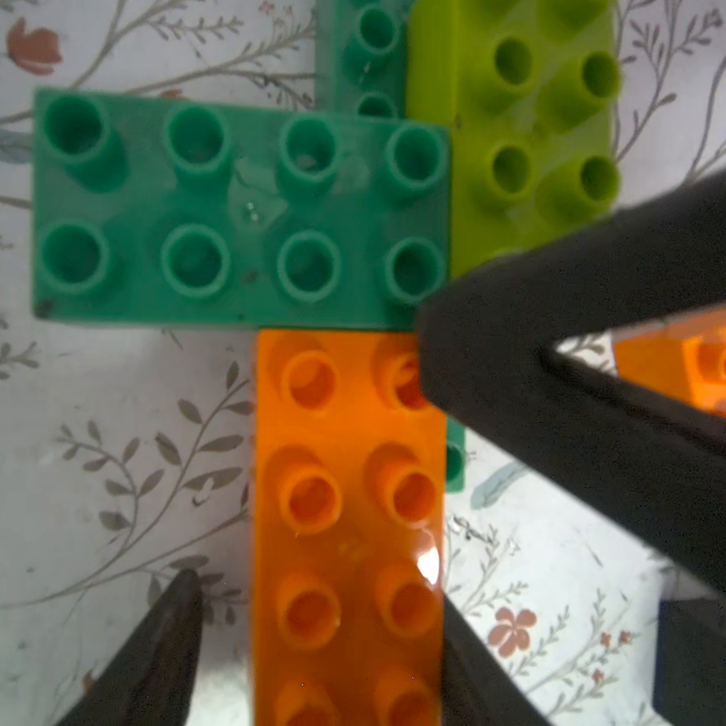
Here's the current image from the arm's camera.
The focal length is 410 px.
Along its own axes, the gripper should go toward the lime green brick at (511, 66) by four centimetres right and ten centimetres up.
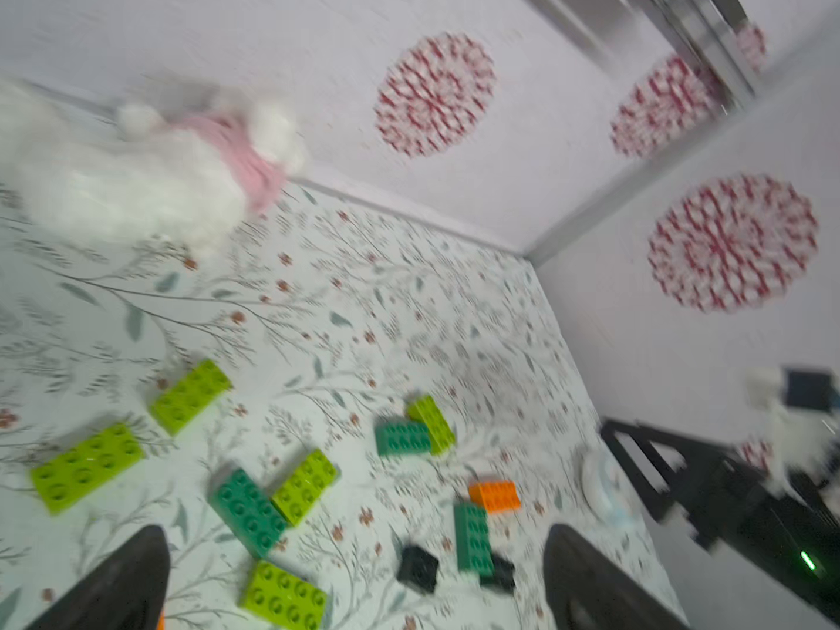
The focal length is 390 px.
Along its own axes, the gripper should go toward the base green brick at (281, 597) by six centimetres left and twenty-four centimetres down.
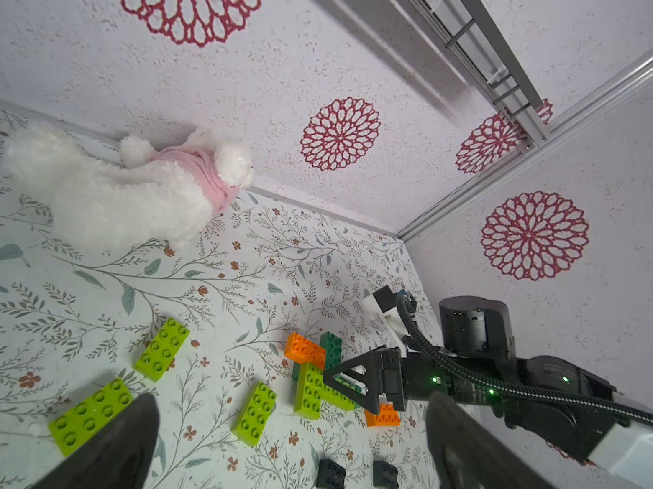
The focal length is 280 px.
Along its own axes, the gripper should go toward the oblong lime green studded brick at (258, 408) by five centimetres left and twenty-five centimetres down.
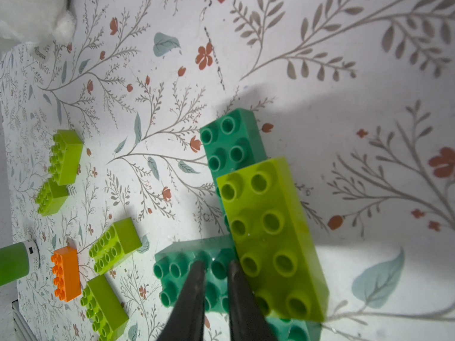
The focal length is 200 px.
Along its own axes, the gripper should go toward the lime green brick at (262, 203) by two centimetres right and three centimetres up.
